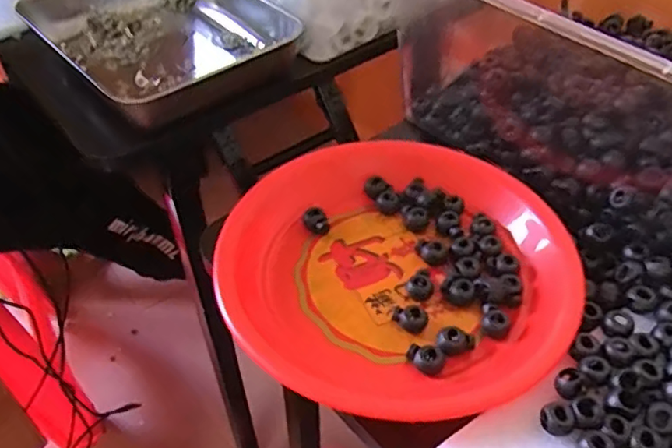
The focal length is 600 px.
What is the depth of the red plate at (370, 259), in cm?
40.1
